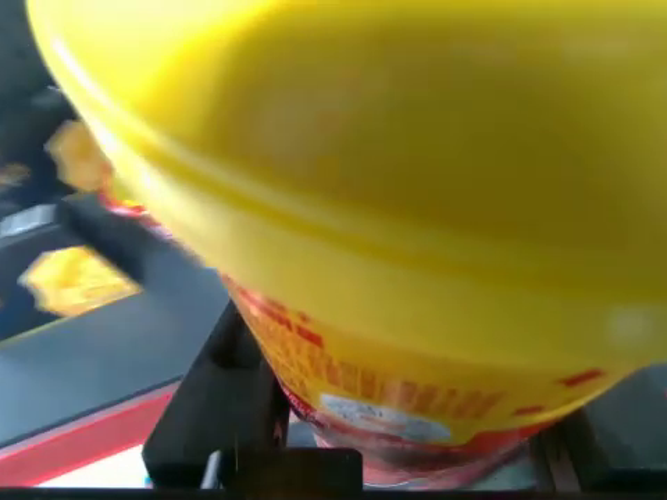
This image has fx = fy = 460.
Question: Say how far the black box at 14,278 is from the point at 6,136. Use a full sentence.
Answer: Between the black box at 14,278 and the point at 6,136, the distance is 142 millimetres.

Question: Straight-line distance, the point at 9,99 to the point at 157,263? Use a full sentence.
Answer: distance from the point at 9,99 to the point at 157,263 is roughly 199 millimetres

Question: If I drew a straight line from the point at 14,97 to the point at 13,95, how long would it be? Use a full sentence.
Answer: Going straight from the point at 14,97 to the point at 13,95 covers 3 millimetres.

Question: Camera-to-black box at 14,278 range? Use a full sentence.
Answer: The black box at 14,278 is at a depth of 352 millimetres.

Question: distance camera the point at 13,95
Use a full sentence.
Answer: Seen from the camera, the point at 13,95 lies at a depth of 426 millimetres.

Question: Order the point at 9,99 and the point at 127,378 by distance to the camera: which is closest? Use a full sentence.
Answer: Out of the point at 9,99 and the point at 127,378, closest to the camera is the point at 127,378.

